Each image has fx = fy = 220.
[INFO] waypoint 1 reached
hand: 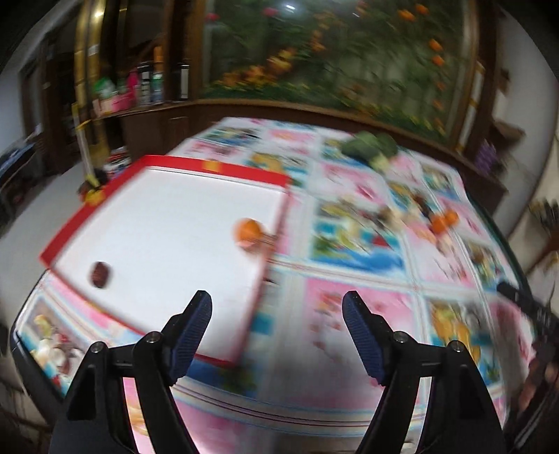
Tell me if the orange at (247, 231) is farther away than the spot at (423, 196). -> no
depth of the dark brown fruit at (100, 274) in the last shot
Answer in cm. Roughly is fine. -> 16 cm
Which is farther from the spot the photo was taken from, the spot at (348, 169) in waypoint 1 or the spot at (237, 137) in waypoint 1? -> the spot at (237, 137) in waypoint 1
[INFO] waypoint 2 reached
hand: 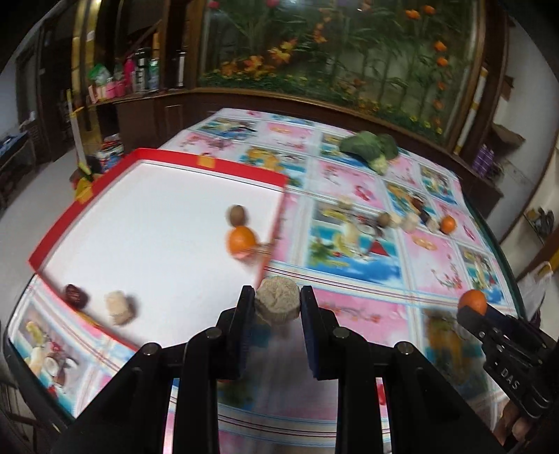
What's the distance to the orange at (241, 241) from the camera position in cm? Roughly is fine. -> 20 cm
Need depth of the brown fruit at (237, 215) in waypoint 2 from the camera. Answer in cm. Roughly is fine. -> 23 cm
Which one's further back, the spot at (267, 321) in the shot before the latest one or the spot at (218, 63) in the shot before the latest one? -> the spot at (218, 63) in the shot before the latest one
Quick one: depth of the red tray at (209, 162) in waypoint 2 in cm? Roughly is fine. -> 29 cm
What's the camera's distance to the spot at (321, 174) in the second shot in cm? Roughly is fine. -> 37 cm
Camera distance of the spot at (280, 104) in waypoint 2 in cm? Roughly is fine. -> 108 cm
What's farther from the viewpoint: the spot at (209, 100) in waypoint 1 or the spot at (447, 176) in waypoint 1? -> the spot at (209, 100) in waypoint 1
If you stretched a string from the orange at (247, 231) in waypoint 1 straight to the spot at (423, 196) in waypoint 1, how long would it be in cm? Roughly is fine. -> 40 cm
